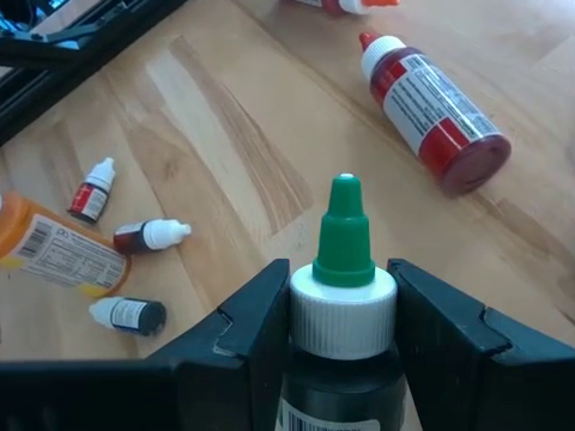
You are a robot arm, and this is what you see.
Q1. is the large orange bottle at pixel (x=30, y=246) nearer to camera compared to the green-capped food coloring bottle at pixel (x=343, y=287)
(yes/no)
A1. no

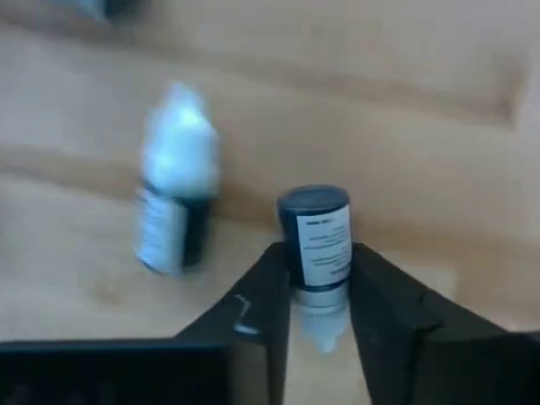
Q2. is the surface at (x=437, y=44) nearer to camera compared to the surface at (x=226, y=317)
(yes/no)
A2. no

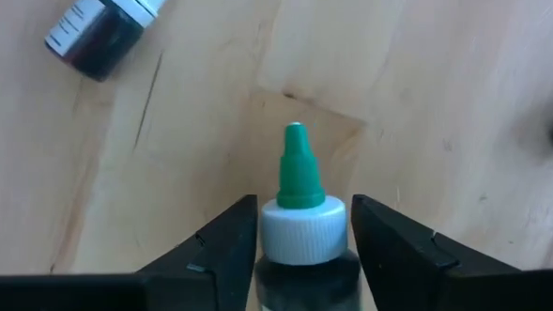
Q3. is the surface at (x=43, y=273) nearer to camera compared to the green cap at pixel (x=300, y=194)
(yes/no)
A3. no

